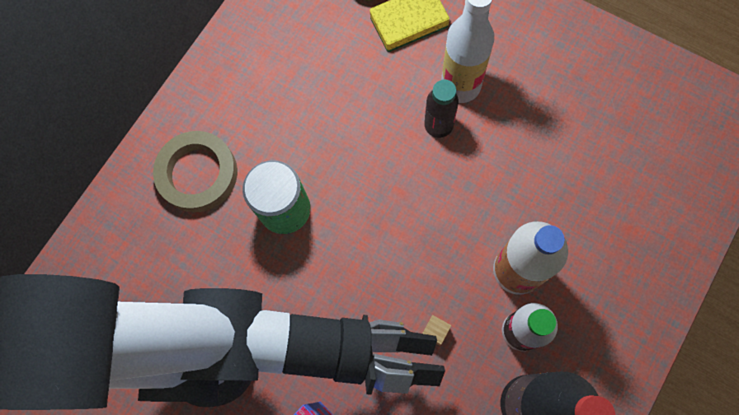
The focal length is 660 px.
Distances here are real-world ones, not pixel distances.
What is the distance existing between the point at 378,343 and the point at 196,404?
258 mm

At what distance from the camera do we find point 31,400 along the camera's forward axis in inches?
17.77

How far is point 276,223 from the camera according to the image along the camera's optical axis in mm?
864

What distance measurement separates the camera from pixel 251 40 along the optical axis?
101.0 cm

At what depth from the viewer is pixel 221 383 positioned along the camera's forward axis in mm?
843

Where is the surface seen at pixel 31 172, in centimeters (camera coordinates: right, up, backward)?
(-42.6, 4.4, -83.2)

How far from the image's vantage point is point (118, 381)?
565mm

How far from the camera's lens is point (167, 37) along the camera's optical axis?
3.095 ft

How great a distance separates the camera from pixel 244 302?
69.9cm

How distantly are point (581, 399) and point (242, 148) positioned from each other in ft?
1.942

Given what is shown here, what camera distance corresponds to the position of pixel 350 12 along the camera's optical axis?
3.333ft

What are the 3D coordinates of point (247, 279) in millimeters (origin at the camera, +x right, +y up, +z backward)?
(-168, -100, -913)

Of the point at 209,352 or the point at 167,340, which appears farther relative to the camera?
the point at 209,352

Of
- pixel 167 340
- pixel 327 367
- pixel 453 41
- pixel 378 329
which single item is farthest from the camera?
pixel 453 41

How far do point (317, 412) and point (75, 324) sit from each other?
0.353 m

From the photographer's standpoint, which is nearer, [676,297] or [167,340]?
[167,340]

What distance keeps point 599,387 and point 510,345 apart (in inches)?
4.95

